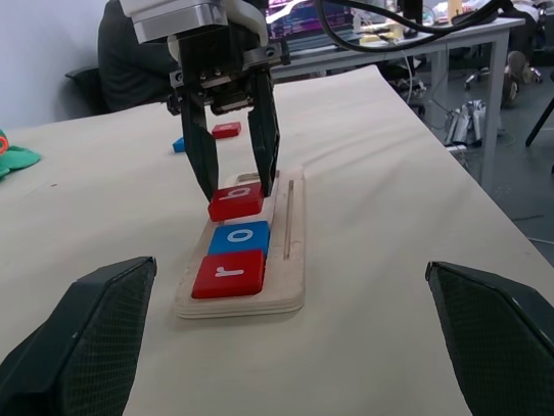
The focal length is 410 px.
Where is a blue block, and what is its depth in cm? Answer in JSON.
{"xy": [250, 235], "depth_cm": 22.0}
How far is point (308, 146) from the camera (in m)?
0.381
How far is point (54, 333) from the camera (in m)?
0.063
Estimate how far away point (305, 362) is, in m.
0.156
